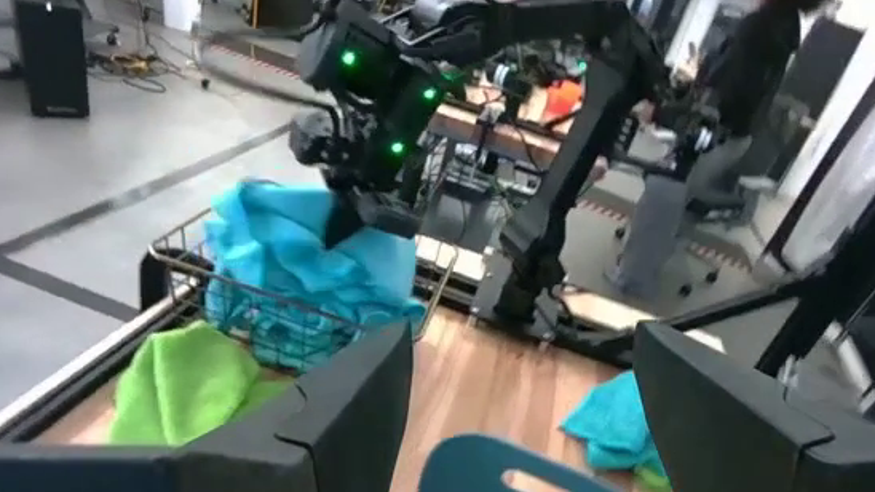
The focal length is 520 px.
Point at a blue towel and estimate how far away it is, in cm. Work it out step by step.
Pixel: (348, 281)
Edge pixels: (225, 277), (412, 273)
Size in the image = sqrt((412 - 225)**2 + (277 - 273)**2) = 187 px
Physical size ~ 19.0 cm
Depth = focal length * physical size / size in the image = 520 * 19.0 / 187 = 52.8 cm
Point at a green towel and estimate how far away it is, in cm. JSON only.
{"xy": [194, 385], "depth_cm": 47.6}
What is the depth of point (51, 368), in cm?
146.5
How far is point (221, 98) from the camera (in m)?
3.674
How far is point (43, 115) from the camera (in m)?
2.730
